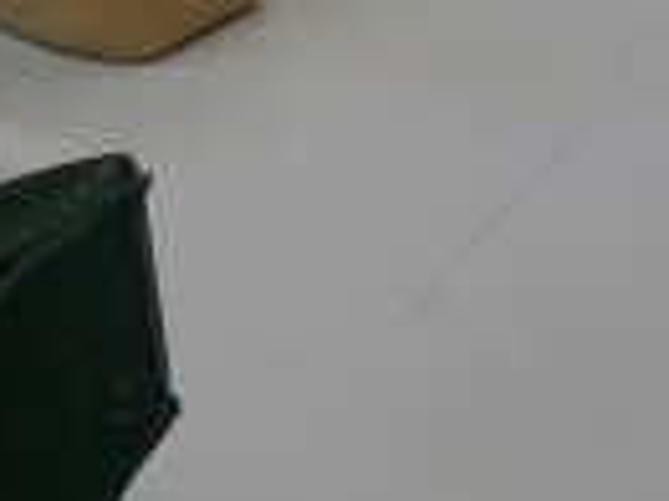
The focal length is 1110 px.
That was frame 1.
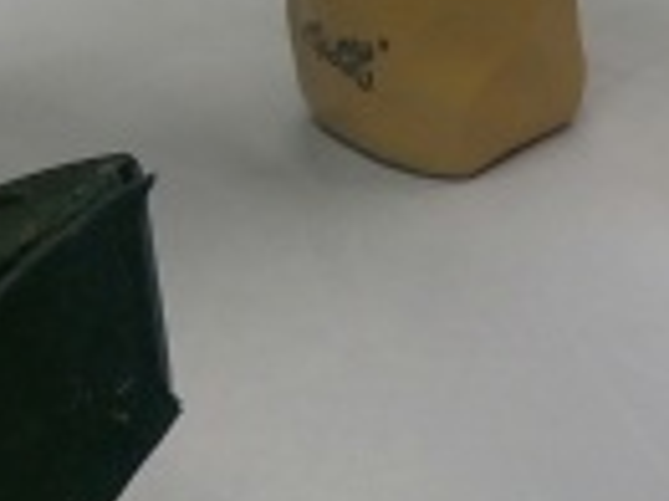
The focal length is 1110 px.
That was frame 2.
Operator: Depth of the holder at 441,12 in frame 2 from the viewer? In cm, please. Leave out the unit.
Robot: 27.1
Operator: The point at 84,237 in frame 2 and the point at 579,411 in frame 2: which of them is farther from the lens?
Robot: point at 579,411 in frame 2
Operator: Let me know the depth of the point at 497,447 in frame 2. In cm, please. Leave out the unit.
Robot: 21.2
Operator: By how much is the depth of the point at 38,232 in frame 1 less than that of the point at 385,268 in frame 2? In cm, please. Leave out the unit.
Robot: 18.5
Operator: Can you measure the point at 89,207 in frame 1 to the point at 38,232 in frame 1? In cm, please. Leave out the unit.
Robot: 0.5
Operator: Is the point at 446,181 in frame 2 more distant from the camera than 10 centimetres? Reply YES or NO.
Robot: YES
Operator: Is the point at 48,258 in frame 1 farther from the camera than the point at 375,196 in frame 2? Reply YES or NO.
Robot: NO
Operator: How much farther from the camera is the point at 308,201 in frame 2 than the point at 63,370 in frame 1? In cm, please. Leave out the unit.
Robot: 21.4
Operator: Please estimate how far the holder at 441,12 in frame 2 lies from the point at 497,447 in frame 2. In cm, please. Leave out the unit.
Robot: 11.2
